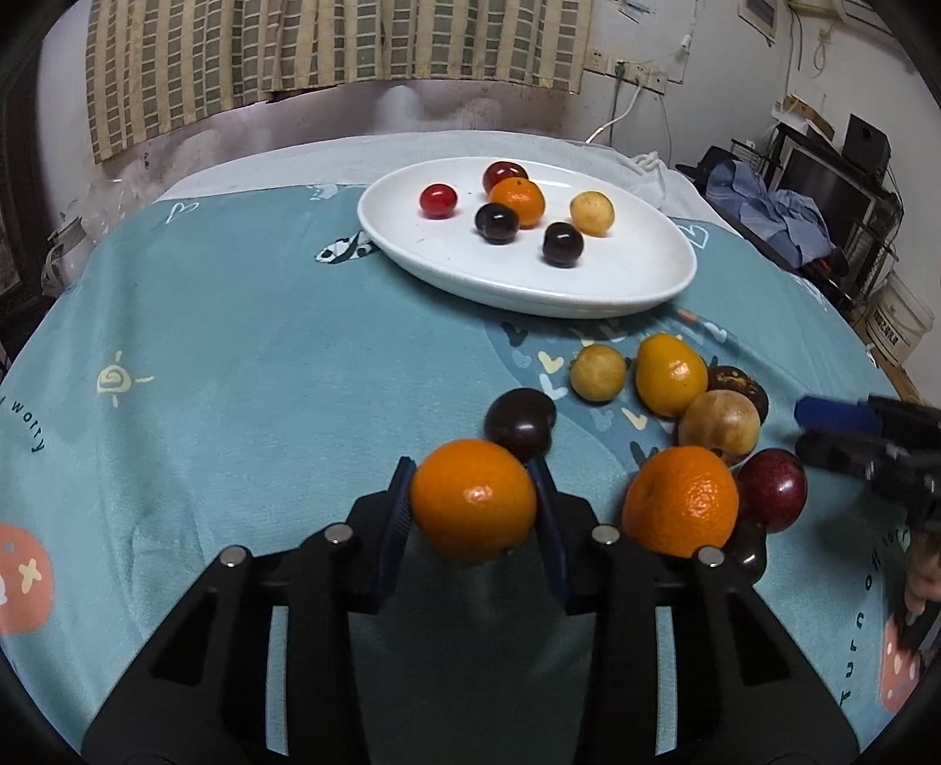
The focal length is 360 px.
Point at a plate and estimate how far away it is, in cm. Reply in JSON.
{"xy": [617, 282], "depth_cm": 23.2}
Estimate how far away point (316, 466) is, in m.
0.13
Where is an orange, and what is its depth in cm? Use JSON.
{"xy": [473, 507], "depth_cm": 9.0}
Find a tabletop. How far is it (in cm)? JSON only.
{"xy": [247, 365], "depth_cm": 16.2}
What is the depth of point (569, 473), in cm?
14.0
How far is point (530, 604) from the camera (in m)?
0.10
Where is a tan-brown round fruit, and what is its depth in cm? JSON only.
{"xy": [720, 426], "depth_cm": 12.2}
